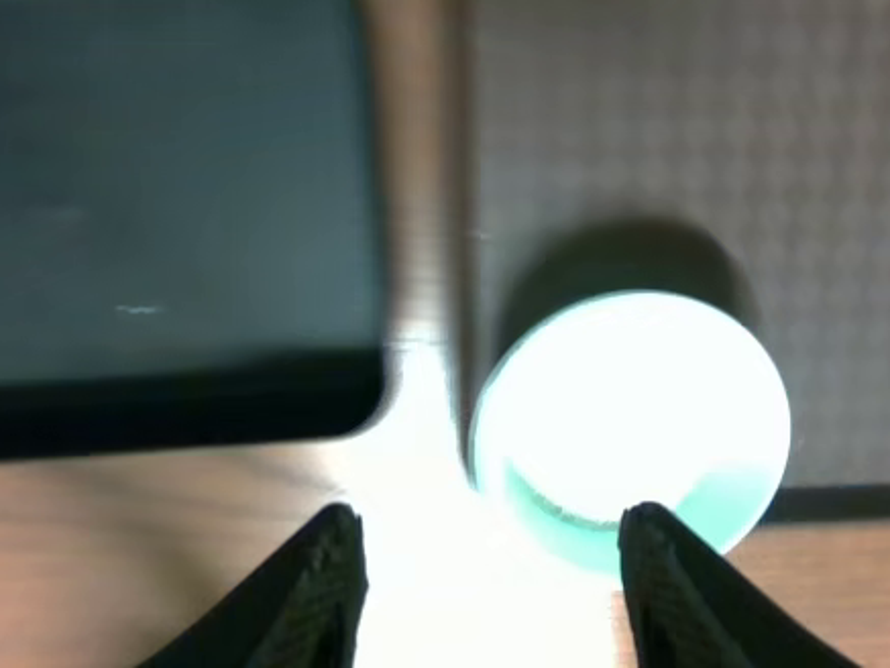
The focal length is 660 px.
### The gripper tips — how far from the black tray seen at (106, 292)? (in cm) Roughly is fine. Answer in a sentence.
I estimate 24 cm.

